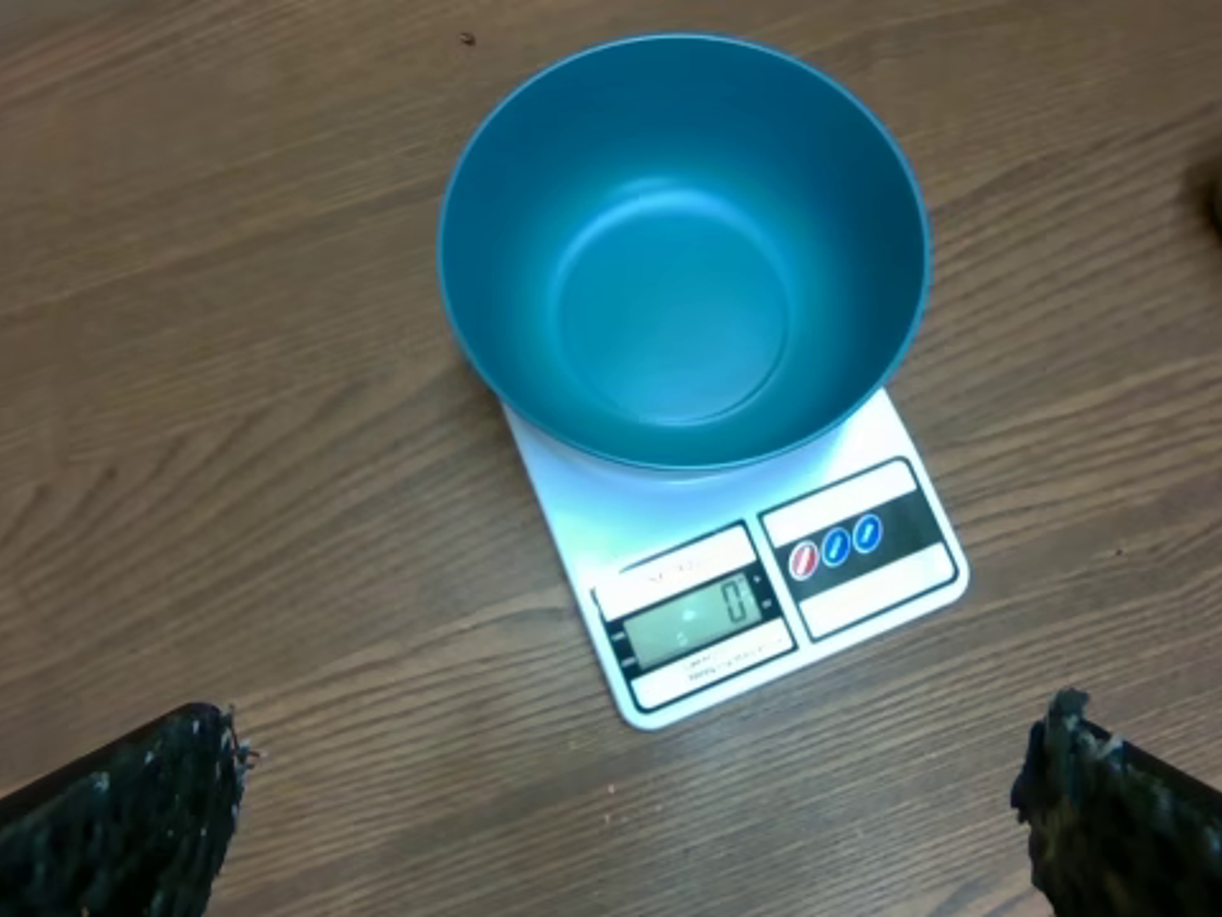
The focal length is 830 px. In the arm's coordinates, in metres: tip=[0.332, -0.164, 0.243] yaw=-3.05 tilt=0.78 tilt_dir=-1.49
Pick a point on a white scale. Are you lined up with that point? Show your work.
White scale: pixel (762, 599)
Where the gripper would land if lowered straight down: (629, 741)
Gap right in the picture ≈ 0.051 m
Gap up in the picture ≈ 0.054 m
Picture right, in the arm's axes = (cos(yaw), sin(yaw)) = (cos(-3.05), sin(-3.05)) = (-0.996, -0.091)
Picture up, in the arm's axes = (-sin(yaw), cos(yaw)) = (0.091, -0.996)
Move = gap right × picture right + gap up × picture up = 0.051 × (-0.996, -0.091) + 0.054 × (0.091, -0.996) = (-0.046, -0.058) m
Goal = tip + move = (0.332, -0.164) + (-0.046, -0.058) = (0.286, -0.222) m
Length of the move = √((-0.046)² + (-0.058)²) = 0.074 m
Lined up (within 0.02 m)? 0.074 ≥ 0.02, so no
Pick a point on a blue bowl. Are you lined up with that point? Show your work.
Blue bowl: pixel (681, 250)
Where the gripper would land if lowered straight down: (629, 741)
Gap right in the picture ≈ 0.018 m
Gap up in the picture ≈ 0.199 m
Picture right, in the arm's axes = (cos(yaw), sin(yaw)) = (cos(-3.05), sin(-3.05)) = (-0.996, -0.091)
Picture up, in the arm's axes = (-sin(yaw), cos(yaw)) = (0.091, -0.996)
Move = gap right × picture right + gap up × picture up = 0.018 × (-0.996, -0.091) + 0.199 × (0.091, -0.996) = (0.000, -0.200) m
Goal = tip + move = (0.332, -0.164) + (0.000, -0.200) = (0.332, -0.364) m
Length of the move = √(0.000² + (-0.200)²) = 0.200 m
Lined up (within 0.02 m)? 0.200 ≥ 0.02, so no
